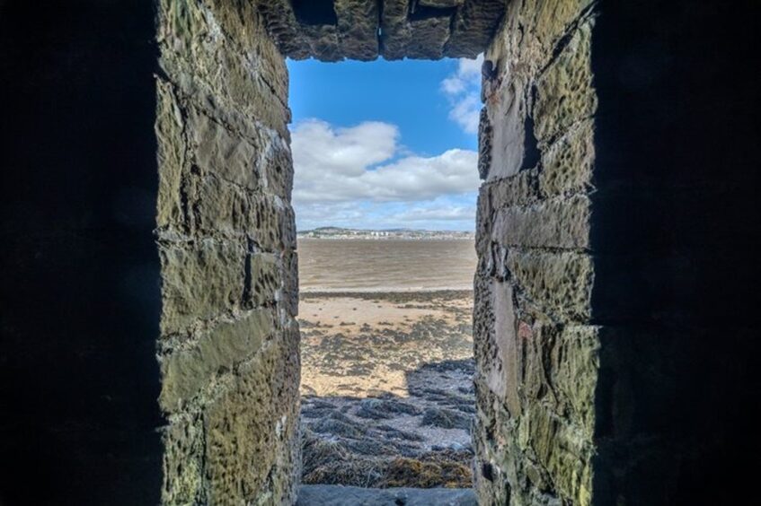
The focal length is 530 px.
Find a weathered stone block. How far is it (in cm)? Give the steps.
Location: (170, 156)
Opposite edges: (168, 84), (170, 224)
Size in the image = √((170 − 168)² + (224 − 84)²) = 140 px
Physical size ≈ 32.0 cm
Distance from the camera = focal length × physical size / size in the image = 530 × 32.0 / 140 = 121.1 cm
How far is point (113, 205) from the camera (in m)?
1.177
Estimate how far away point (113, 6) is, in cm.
117.8
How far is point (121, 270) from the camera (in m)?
1.177
